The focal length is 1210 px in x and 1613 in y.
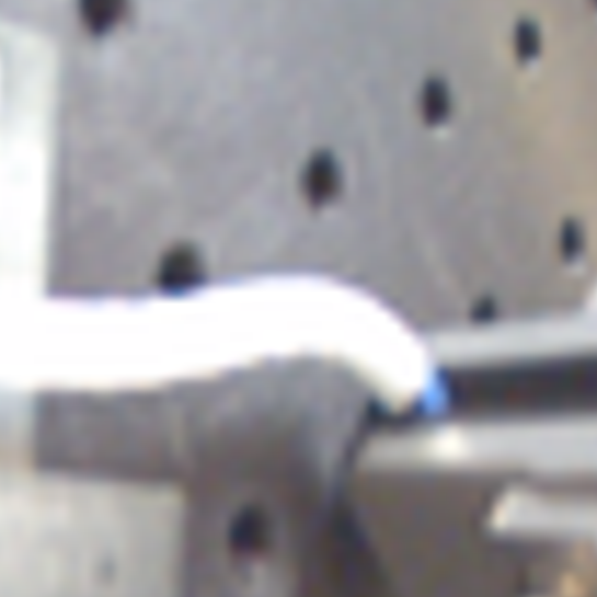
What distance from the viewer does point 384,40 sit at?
158 millimetres

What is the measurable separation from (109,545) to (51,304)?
0.03 metres

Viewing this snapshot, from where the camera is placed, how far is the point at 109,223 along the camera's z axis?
126mm

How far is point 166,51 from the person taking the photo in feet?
0.44

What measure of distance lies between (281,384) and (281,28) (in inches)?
1.27

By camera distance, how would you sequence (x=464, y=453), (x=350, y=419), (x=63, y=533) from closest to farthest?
1. (x=63, y=533)
2. (x=464, y=453)
3. (x=350, y=419)

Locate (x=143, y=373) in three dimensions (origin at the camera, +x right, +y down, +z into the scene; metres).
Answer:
(-0.015, 0.005, 0.114)

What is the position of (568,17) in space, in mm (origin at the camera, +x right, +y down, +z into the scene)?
(43, -34, 189)

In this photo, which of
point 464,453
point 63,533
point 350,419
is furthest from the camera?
point 350,419

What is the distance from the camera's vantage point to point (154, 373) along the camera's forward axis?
115mm

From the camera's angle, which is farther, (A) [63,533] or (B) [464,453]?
(B) [464,453]

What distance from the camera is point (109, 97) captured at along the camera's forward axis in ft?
0.42

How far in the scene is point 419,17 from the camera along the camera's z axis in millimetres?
163

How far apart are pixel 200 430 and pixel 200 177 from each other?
2.1 centimetres

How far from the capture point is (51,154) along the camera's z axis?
122mm

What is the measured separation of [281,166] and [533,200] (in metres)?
0.05

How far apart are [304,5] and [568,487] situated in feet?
0.20

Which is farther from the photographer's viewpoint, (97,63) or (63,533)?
(97,63)

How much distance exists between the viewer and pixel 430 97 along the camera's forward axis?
170 millimetres

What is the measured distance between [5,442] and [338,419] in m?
0.05

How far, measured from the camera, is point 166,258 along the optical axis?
13.9cm

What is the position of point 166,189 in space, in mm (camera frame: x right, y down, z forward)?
(-14, -9, 132)
